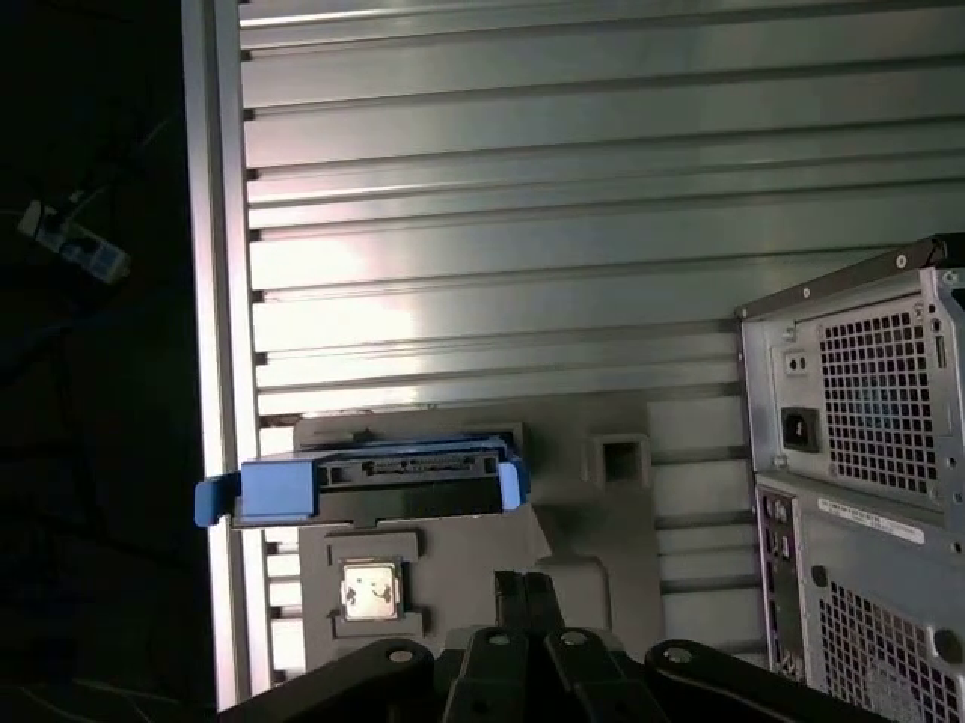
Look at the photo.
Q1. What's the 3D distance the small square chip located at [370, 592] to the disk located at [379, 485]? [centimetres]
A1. 15.9 centimetres

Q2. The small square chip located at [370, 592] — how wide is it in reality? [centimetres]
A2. 3.7 centimetres

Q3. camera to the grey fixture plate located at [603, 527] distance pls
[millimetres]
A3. 361 millimetres

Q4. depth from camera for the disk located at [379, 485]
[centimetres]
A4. 21.8 centimetres

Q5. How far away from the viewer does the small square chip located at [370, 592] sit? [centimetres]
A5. 34.7 centimetres

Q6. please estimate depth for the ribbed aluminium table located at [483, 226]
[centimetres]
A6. 37.6 centimetres

